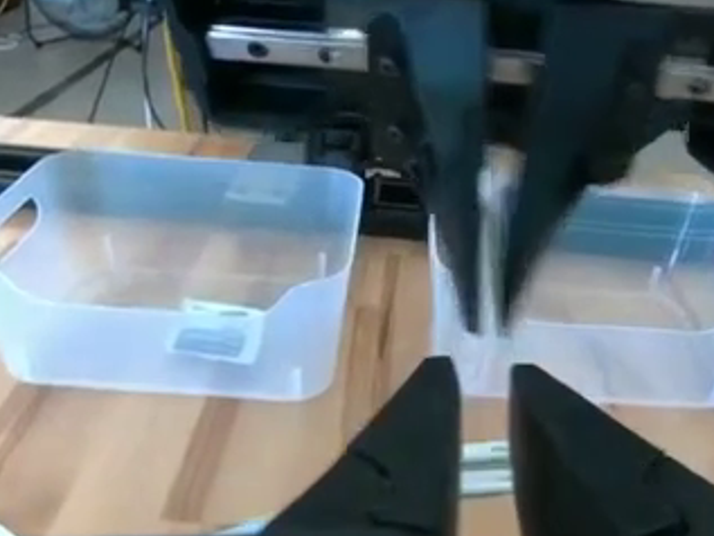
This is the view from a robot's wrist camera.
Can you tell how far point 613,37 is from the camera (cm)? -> 16.5 cm
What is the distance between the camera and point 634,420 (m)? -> 0.393 m
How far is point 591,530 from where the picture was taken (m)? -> 0.068 m
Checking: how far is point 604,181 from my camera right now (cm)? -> 19.2 cm
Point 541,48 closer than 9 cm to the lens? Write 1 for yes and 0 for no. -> 0
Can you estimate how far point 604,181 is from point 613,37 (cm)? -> 4.1 cm
